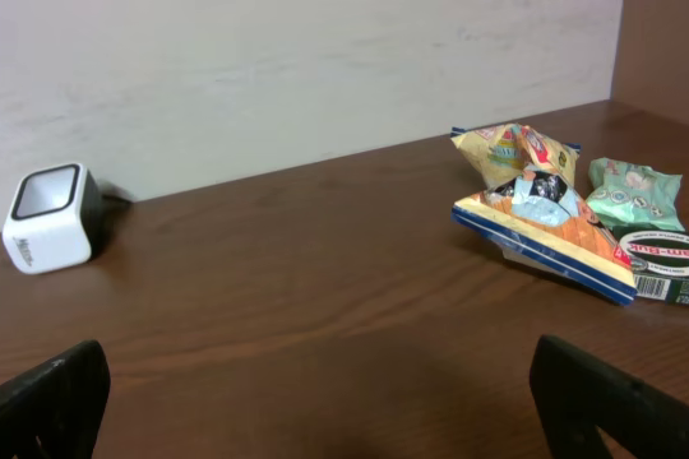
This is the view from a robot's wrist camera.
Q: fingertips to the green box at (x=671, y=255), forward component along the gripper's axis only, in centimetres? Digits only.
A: 19.6
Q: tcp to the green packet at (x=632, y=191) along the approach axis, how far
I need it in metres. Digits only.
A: 0.277
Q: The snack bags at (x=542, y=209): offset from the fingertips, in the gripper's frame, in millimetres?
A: right by 162 / down by 39 / forward by 203
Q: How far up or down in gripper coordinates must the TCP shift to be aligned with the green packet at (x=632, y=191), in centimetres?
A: down by 5.2
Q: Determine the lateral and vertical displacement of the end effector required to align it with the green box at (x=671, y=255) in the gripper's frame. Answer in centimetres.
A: right by 26.1 / down by 7.2
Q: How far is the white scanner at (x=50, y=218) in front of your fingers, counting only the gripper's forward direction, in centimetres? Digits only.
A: 32.7
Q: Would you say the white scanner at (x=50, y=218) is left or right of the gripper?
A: left
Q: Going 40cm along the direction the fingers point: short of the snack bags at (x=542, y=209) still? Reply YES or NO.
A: NO
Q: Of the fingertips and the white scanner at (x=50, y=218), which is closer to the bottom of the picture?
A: the fingertips
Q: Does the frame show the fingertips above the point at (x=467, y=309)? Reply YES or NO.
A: NO
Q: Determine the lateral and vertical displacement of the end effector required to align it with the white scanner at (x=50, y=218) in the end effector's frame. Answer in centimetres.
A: left by 28.2 / down by 10.1
